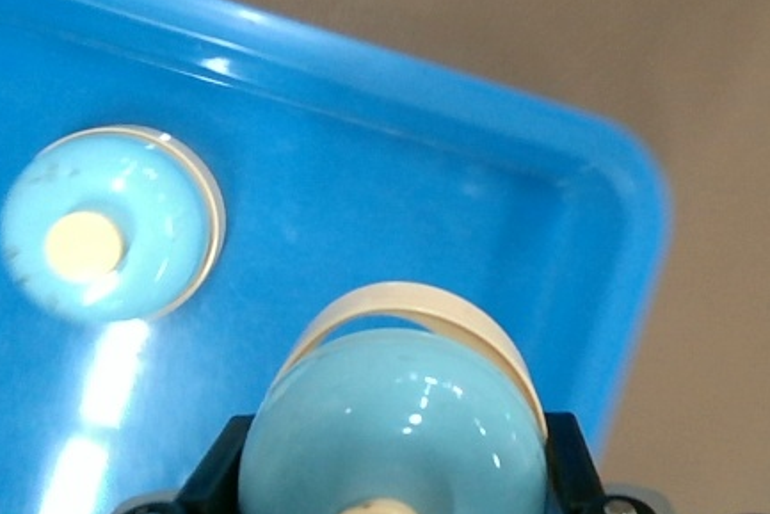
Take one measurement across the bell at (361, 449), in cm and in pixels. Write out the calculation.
True size ≈ 5.4 cm
Endpoints: (244, 449), (543, 449)
Size in pixels = 543 − 244 = 299 px
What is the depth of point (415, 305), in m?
0.139
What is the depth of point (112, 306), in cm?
19.8
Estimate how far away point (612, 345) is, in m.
0.232
